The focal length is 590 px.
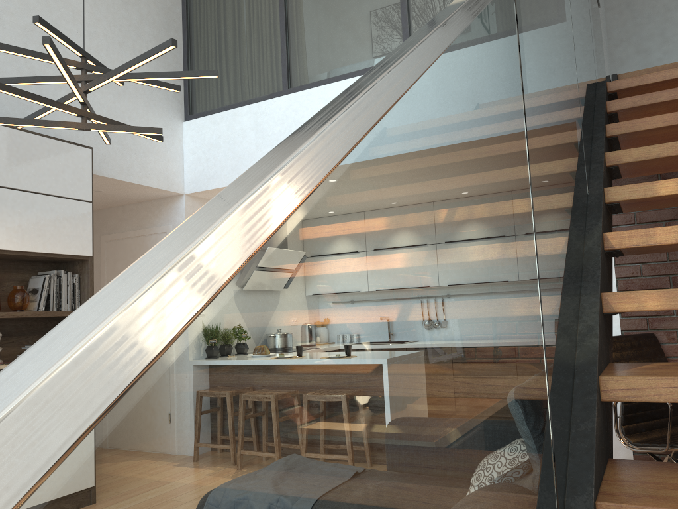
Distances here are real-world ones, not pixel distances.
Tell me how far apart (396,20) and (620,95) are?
7.34 feet

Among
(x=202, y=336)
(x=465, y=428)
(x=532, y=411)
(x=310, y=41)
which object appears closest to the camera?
(x=202, y=336)

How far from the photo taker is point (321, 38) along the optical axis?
4.98 meters

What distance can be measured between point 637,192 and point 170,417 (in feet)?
6.43

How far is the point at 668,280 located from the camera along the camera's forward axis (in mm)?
3605

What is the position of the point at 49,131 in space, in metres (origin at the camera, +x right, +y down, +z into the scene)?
(-2.14, -0.91, 4.34)

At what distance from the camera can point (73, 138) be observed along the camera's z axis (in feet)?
14.8

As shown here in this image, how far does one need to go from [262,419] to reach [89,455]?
0.09 meters

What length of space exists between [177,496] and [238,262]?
95 mm

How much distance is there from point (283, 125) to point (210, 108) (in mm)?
906

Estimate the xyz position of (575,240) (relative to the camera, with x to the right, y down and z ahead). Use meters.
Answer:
(0.59, -0.03, 1.46)

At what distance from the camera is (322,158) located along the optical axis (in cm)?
33

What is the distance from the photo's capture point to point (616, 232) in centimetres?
167

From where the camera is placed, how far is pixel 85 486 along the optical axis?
0.19 metres

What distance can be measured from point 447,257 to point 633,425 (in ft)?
10.8

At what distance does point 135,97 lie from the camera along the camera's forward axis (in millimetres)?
5110

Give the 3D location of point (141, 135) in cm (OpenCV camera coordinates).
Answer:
(-88, -53, 263)

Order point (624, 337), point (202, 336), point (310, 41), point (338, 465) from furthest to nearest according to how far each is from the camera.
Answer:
point (310, 41), point (624, 337), point (338, 465), point (202, 336)

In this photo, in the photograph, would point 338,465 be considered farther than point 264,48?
No

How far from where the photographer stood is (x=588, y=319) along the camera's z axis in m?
1.35

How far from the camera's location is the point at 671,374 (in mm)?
1176

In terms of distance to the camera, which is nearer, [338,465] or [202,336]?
[202,336]

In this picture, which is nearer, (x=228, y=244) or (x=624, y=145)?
(x=228, y=244)
